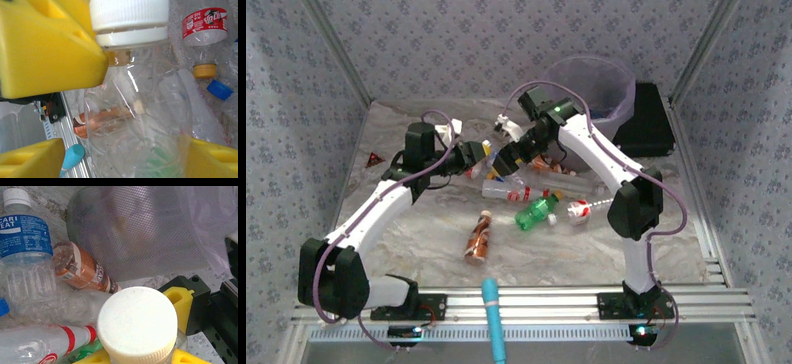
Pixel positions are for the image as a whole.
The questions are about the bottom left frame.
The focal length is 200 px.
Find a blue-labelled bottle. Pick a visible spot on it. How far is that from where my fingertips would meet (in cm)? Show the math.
Where the fingertips would meet: pixel (139, 362), depth ≈ 9.3 cm
Blue-labelled bottle: pixel (23, 242), depth ≈ 23.0 cm
Forward = object depth − fingertip depth = 23.0 − 9.3 = 13.7 cm
Right of the fingertips ≈ -13.3 cm
Down from the fingertips ≈ -8.8 cm
Distance = √(forward² + right² + down²) = √(13.7² + (-13.3)² + (-8.8)²) = 21.0 cm
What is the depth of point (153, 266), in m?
0.328
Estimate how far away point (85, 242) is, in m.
0.348
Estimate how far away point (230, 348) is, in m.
0.158
